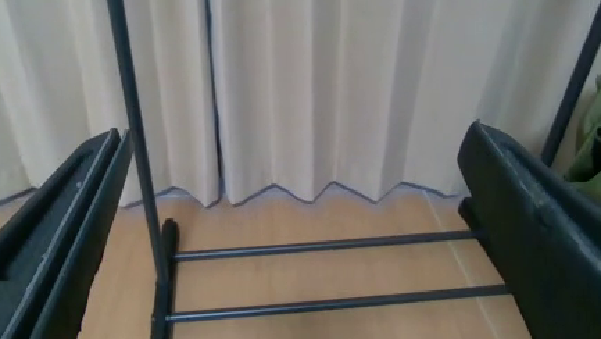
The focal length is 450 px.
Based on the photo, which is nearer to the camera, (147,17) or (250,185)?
(147,17)

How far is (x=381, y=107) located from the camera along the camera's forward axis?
3.388 feet

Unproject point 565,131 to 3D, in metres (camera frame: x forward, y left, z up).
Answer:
(0.885, -0.493, 0.072)

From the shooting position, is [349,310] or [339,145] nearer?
[349,310]

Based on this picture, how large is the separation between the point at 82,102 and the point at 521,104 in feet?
3.396

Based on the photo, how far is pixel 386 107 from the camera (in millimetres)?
1027

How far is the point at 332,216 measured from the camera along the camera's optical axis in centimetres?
114.9

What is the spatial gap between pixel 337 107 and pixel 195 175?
39.0cm

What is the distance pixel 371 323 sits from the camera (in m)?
0.916

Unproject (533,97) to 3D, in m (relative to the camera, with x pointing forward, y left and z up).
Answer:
(1.095, -0.539, 0.168)

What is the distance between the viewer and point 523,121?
1.125 m

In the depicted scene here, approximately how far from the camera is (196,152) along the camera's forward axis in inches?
42.19

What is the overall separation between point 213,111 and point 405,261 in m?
0.554

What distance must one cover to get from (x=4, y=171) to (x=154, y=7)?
0.604 metres

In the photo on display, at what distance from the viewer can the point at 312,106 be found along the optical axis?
1.009 m

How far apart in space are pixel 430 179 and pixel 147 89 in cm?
73.8

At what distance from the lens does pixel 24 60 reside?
2.934 feet

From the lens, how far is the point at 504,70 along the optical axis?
3.314ft

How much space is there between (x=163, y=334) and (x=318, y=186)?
51.7 centimetres

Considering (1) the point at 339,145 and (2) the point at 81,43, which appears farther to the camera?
(1) the point at 339,145

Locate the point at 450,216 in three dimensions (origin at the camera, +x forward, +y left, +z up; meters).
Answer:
(1.167, -0.370, -0.116)
